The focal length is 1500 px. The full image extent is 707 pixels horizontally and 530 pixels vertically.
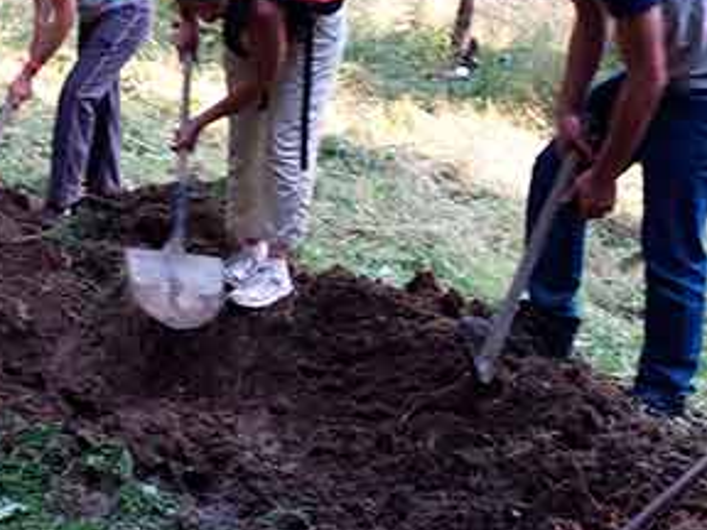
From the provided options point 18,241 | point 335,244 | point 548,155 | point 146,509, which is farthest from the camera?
point 335,244

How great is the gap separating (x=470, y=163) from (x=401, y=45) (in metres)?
6.42

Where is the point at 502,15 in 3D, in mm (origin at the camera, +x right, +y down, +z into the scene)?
(1666, -2821, 17173)

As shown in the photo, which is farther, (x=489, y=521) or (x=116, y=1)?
(x=116, y=1)

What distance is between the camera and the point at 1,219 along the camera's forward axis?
5714mm

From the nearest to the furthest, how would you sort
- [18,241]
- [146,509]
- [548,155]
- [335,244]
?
[146,509] → [548,155] → [18,241] → [335,244]

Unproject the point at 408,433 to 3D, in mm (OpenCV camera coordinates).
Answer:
(150, 471, 4332)

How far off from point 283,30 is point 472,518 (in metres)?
1.54

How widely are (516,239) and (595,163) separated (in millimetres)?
3992

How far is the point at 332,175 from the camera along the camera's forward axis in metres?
8.55

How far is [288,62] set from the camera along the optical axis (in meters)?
4.70

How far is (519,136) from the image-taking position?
39.4 feet

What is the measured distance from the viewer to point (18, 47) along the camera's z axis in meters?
10.6

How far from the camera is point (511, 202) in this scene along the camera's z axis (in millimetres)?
9224

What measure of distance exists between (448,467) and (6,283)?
1855 millimetres

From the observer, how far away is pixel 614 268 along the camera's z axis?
797 cm

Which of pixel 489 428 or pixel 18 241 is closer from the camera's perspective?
pixel 489 428

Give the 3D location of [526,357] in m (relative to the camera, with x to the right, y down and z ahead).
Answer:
(0.51, 0.27, 4.60)

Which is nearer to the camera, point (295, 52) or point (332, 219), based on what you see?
point (295, 52)

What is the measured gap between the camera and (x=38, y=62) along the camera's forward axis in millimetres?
5390

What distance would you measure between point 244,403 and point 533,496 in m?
1.05

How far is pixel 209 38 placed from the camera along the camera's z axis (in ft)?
44.1

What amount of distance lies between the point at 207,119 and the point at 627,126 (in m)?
1.36
